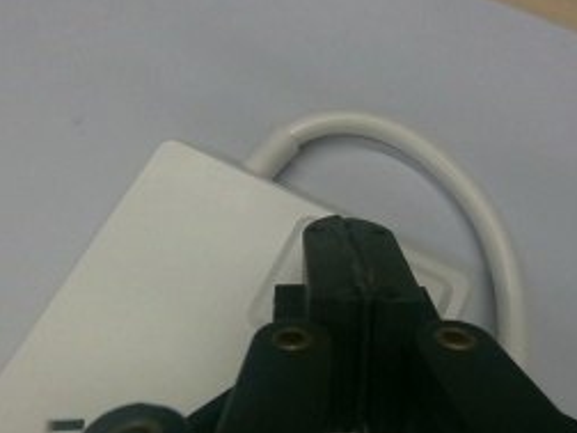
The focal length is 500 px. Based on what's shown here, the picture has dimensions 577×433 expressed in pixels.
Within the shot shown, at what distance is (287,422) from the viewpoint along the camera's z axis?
56 millimetres

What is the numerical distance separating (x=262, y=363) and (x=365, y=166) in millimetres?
98

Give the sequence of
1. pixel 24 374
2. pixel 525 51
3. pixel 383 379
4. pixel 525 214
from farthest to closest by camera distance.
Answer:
pixel 525 51 → pixel 525 214 → pixel 24 374 → pixel 383 379

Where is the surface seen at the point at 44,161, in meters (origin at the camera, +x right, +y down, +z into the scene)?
(-0.078, -0.017, 0.161)

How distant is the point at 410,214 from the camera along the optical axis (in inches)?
5.77

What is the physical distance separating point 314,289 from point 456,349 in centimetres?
2.3

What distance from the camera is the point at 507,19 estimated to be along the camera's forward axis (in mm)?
173

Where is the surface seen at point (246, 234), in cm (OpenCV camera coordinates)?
(-1.0, 0.4, 12.0)

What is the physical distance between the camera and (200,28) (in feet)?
0.586

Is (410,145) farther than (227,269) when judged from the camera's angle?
Yes

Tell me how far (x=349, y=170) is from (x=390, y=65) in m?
0.043

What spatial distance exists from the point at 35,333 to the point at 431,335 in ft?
0.297

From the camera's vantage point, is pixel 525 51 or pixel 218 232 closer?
pixel 218 232

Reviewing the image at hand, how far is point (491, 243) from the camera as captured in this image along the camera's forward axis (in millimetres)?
135

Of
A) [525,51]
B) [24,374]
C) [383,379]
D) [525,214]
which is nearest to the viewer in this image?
[383,379]

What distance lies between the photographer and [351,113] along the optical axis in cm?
15.2

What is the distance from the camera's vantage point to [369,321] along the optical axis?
0.075 m

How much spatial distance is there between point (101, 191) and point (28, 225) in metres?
0.024

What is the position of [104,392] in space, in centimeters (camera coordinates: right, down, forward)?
(-4.0, 3.8, 10.8)

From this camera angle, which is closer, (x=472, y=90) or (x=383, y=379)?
(x=383, y=379)

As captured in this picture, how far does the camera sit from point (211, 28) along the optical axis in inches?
7.03

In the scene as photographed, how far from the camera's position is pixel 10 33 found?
0.601 ft

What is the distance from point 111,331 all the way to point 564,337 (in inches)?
4.56
